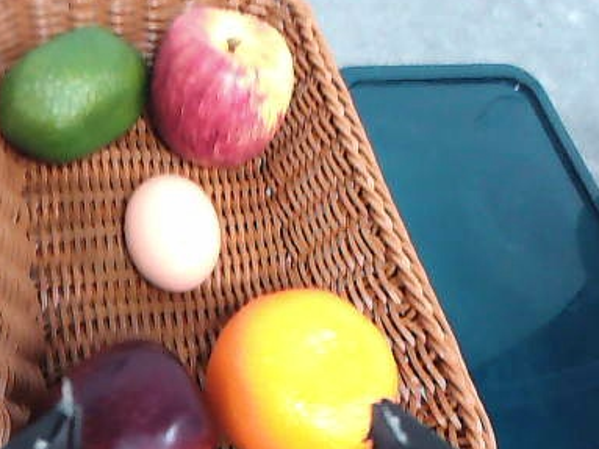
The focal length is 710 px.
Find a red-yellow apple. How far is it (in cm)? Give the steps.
Position in the image: (221, 83)
Opposite edges: (196, 162), (243, 12)
Span in the image = √((243 − 196)² + (162 − 12)²) = 157 px
Real span ≈ 7.7 cm
Depth = focal length × real span / span in the image = 710 × 7.7 / 157 = 34.8 cm
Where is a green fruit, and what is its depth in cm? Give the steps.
Position in the image: (72, 93)
Opposite edges: (2, 133), (143, 56)
Span in the image = √((143 − 2)² + (133 − 56)²) = 161 px
Real span ≈ 7.8 cm
Depth = focal length × real span / span in the image = 710 × 7.8 / 161 = 34.4 cm
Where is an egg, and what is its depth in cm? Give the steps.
Position in the image: (172, 233)
Opposite edges: (172, 174), (172, 291)
Span in the image = 291 − 174 = 117 px
Real span ≈ 5.6 cm
Depth = focal length × real span / span in the image = 710 × 5.6 / 117 = 34.0 cm
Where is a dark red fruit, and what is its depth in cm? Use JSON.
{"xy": [139, 429], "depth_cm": 24.6}
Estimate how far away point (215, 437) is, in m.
0.266
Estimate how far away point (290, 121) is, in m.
0.383
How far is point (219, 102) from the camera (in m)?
0.333
